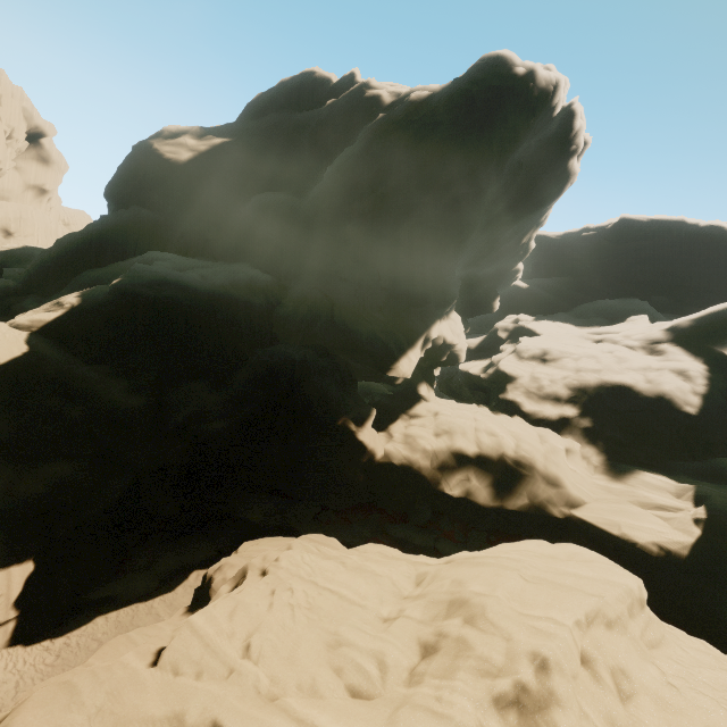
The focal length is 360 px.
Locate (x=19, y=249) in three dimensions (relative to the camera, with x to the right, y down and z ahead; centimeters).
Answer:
(-3716, -1235, 3931)

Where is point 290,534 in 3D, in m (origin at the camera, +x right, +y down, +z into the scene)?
(-4.35, 10.14, 21.56)

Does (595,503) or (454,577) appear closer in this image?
(454,577)

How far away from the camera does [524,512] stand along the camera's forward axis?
21.3 m

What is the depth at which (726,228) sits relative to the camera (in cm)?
4431

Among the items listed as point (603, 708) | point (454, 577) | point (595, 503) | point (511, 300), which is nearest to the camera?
point (603, 708)

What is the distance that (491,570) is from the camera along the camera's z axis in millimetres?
8969

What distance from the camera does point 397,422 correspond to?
26062 mm

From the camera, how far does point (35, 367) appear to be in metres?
16.4

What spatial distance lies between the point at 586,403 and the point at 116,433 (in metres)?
30.0

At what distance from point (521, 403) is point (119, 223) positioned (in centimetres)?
3658

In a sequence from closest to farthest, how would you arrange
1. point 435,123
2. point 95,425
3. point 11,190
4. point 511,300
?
1. point 95,425
2. point 435,123
3. point 511,300
4. point 11,190

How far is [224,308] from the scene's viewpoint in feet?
78.6

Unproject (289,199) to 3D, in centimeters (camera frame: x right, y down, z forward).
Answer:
(-610, -1346, 2981)

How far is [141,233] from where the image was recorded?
32094 millimetres

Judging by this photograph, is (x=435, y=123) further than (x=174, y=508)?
Yes

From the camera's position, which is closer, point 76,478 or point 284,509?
point 76,478

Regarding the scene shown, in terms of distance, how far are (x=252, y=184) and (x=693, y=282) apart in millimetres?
55236

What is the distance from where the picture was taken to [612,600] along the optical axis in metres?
7.89

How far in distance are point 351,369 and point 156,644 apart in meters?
18.5

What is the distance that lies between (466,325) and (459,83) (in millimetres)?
20143

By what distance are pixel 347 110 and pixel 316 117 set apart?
13.4ft

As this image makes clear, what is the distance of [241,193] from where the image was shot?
32250mm
